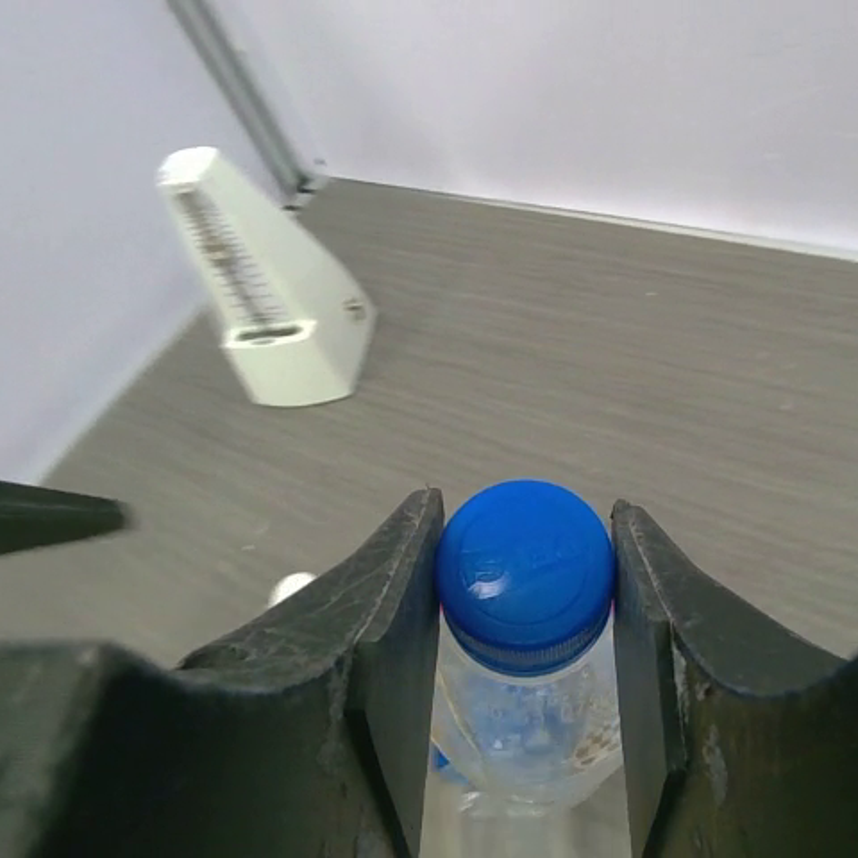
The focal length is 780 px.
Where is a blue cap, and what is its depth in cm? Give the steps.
Position in the image: (526, 553)
Opposite edges: (525, 481), (525, 674)
Span in pixels = 674 - 481 = 193 px
Physical span ~ 3.2 cm
Depth = focal length * physical span / span in pixels = 780 * 3.2 / 193 = 12.9 cm
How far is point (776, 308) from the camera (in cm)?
57.1
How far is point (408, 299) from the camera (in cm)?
68.8
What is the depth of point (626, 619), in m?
0.115
